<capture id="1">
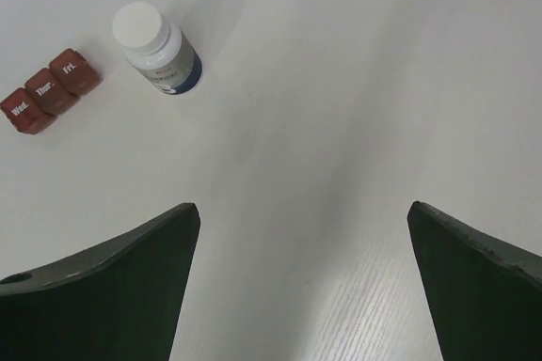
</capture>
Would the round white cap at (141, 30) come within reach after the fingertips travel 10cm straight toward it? No.
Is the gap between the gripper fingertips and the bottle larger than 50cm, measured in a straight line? No.
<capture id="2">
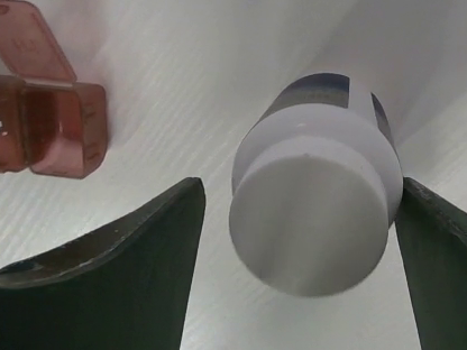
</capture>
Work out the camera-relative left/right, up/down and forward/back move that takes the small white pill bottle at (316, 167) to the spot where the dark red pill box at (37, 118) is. 11.2cm to the left, 1.5cm up, 7.6cm forward.
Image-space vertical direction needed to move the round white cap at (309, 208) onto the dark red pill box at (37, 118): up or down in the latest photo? Up.
